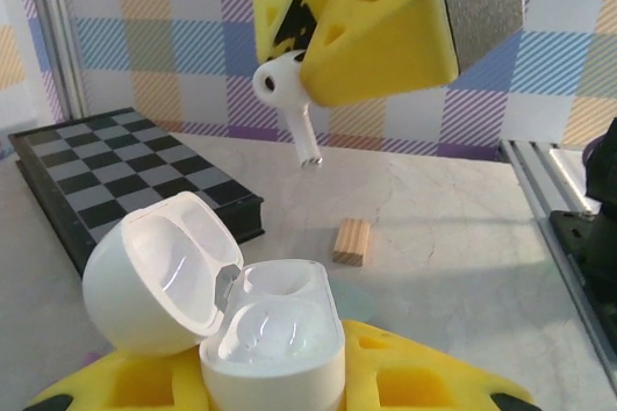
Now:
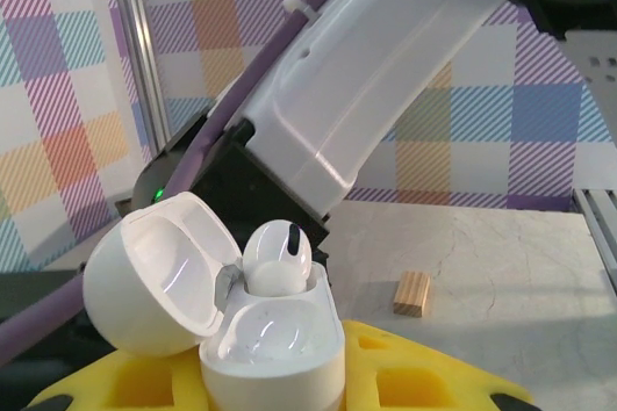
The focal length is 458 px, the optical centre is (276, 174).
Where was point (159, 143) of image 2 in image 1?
[64, 69]
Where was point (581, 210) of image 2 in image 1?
[508, 160]
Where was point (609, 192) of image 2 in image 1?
[532, 143]
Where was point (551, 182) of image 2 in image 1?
[481, 132]
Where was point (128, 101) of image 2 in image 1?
[24, 15]
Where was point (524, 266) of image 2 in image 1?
[460, 214]
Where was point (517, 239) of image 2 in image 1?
[452, 187]
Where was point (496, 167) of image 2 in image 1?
[430, 115]
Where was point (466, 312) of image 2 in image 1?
[407, 261]
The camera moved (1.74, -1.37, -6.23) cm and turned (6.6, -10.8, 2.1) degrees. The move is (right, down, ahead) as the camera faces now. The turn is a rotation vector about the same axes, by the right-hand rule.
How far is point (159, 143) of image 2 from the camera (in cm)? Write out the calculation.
In image 1: (64, 69)
Lens distortion: small
Without the rotation = (64, 69) rotated by (-6.6, 10.8, -2.1) degrees = (162, 134)
Disparity in y = 134 - 143 = -9 px, too small to triangulate
Depth by eye: about 92.7 cm
